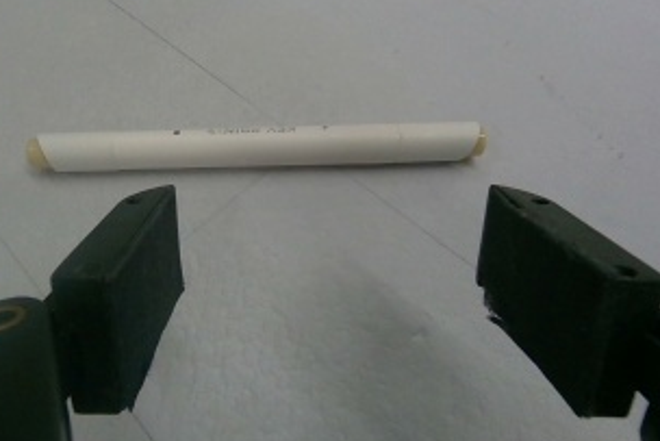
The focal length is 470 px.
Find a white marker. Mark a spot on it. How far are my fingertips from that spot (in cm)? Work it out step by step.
Where the fingertips would meet: at (324, 226), depth: about 11.2 cm
White marker: at (439, 142), depth: about 15.2 cm
Ahead = object depth - fingertip depth = 15.2 - 11.2 = 4.0 cm
Right of the fingertips: about 4.0 cm
Down from the fingertips: about -2.4 cm
Straight-line distance = sqrt(ahead^2 + right^2 + down^2) = sqrt(4.0^2 + 4.0^2 + (-2.4)^2) = 6.1 cm
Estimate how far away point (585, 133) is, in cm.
16.8
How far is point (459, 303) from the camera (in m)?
0.133
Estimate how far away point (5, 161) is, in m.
0.163
